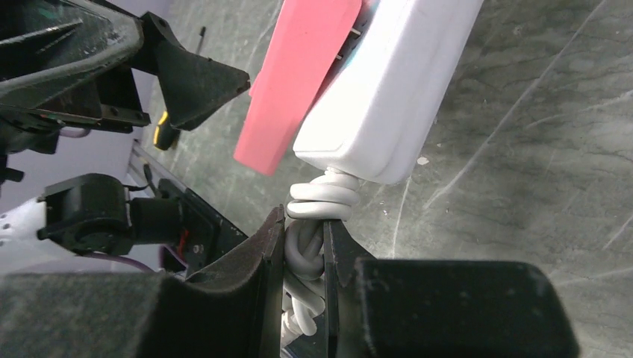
the depth at the spot at pixel (175,257)?
Answer: 18.3 in
Is it the spot at pixel (613,335) or the spot at pixel (27,132) that's closer to the camera?
Answer: The spot at pixel (613,335)
Distance, the spot at pixel (272,265) to the spot at pixel (27,132)?
Answer: 10.2 in
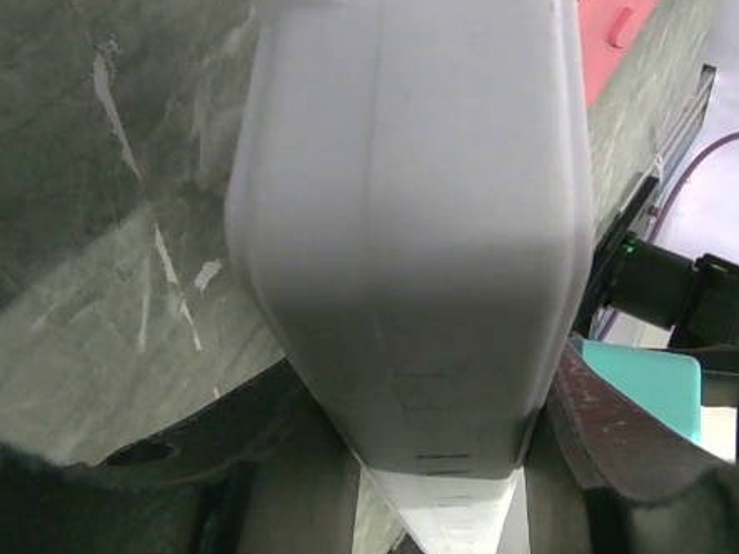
the depth at the spot at pixel (94,100)?
Answer: 5.4 in
Is it the spot at pixel (474,441) or the spot at pixel (267,191) that's closer to the camera?
Answer: The spot at pixel (267,191)
Distance, the spot at pixel (267,191) to the spot at pixel (94,100)?
Answer: 3.5 in
